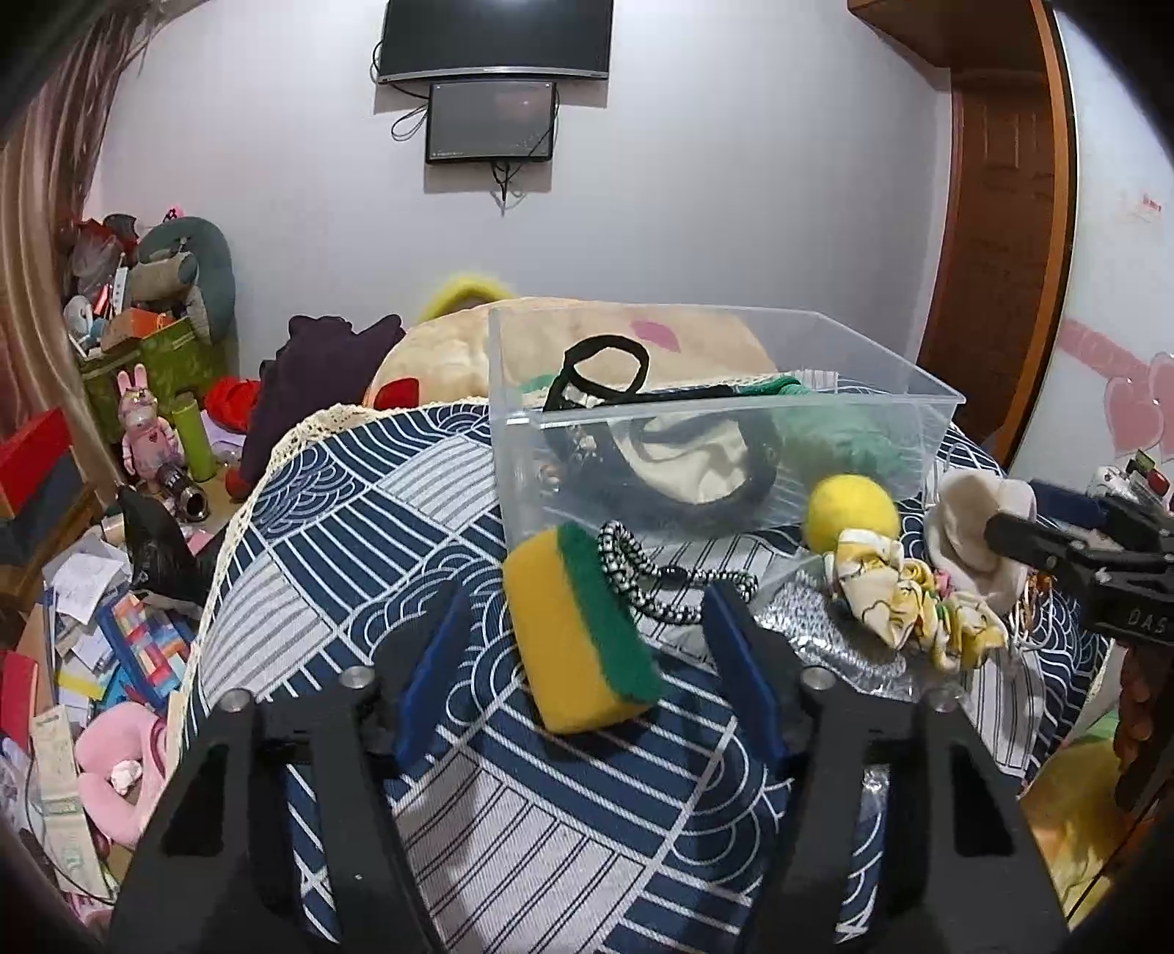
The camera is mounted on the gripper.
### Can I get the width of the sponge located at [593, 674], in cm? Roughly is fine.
4 cm

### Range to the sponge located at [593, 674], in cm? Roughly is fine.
12 cm

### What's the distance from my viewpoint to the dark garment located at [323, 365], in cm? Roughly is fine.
61 cm

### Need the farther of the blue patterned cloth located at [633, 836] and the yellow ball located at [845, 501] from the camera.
the yellow ball

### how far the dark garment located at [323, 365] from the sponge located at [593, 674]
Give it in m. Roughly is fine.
0.68 m

